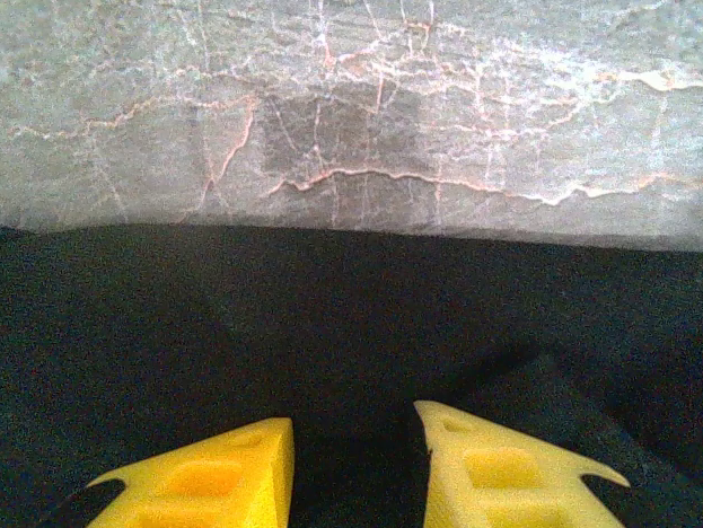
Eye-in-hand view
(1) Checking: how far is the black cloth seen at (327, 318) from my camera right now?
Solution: 9.4 cm.
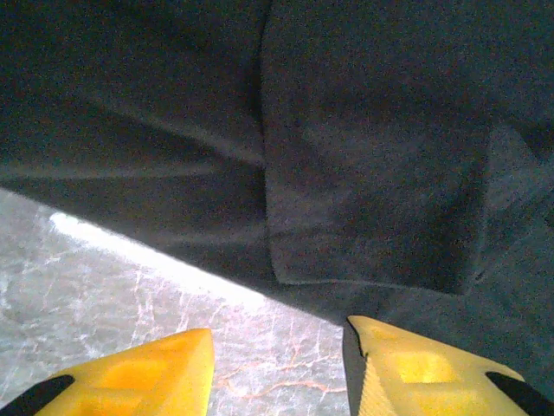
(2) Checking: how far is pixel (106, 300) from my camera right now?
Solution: 13.3 cm.
